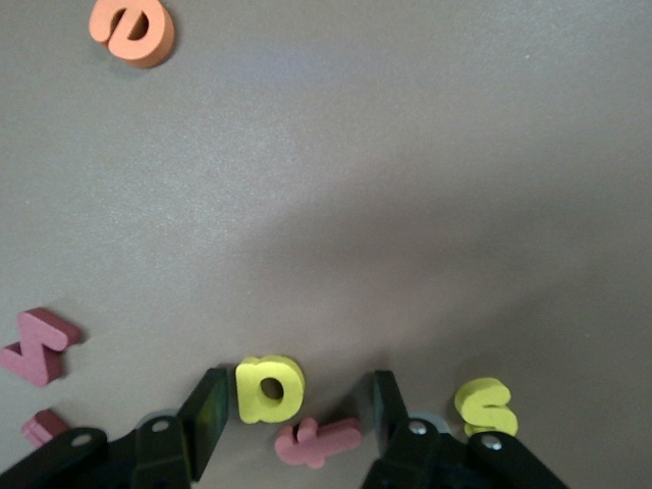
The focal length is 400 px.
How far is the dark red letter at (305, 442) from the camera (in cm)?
15.3
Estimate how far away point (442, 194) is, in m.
0.150
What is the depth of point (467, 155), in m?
0.149
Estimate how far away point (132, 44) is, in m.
0.139
